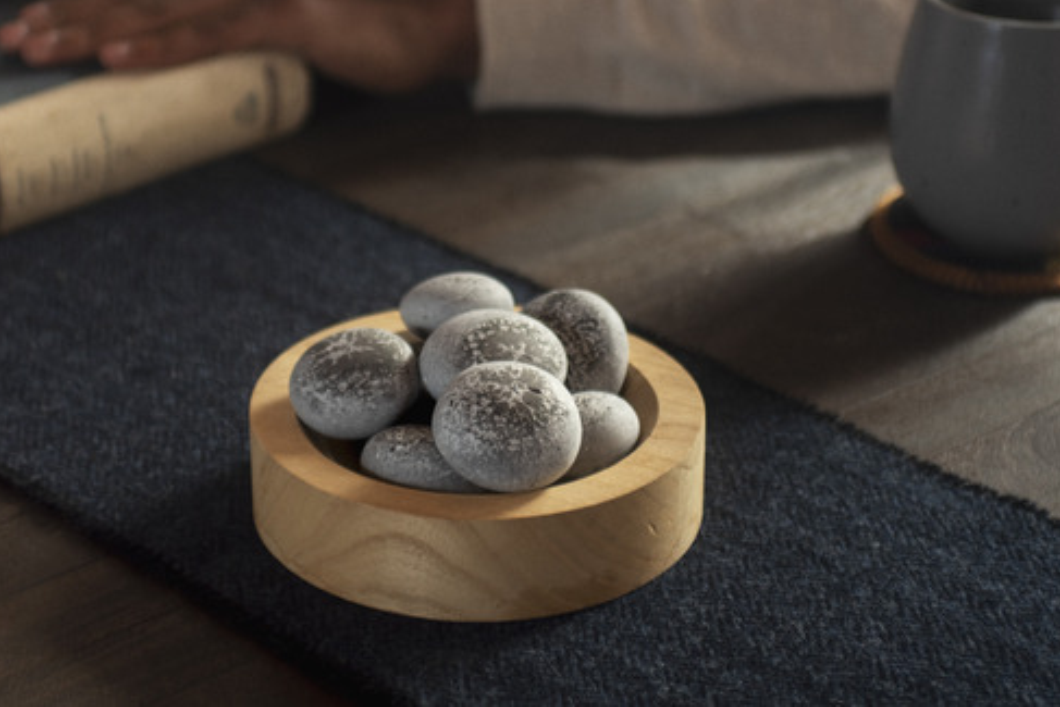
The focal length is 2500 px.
Query: Determine whether the woven coaster near column 1011, row 275 or the speckled stone near column 488, row 346 is closer to the camera.
Result: speckled stone
Query: Say the depth of the ceramic mug near column 1024, row 103. I need it in centimeters. Roughly is fine. Just the number.
Result: 86
Query: How far apart, point to point, are the woven coaster near column 1011, row 275 and the ceramic mug near column 1024, row 103? I need it in centimeters. Roughly is fine. Just the number.
Result: 7
Query: how far the speckled stone near column 488, row 346 from the wooden bowl near column 482, row 529
I need it in centimeters. Roughly is fine. Just the number.
Result: 6
Query: Distance of the wooden bowl near column 482, row 529 from the lens? I need it in centimeters. Roughly is fine. Just the number.
Result: 71
Query: Which one's nearer, the spot at column 451, row 88 or the spot at column 993, row 429?
Result: spot at column 993, row 429
Query: Which is the more distant of the spot at column 140, row 312 and the spot at column 334, row 131?
Result: spot at column 334, row 131
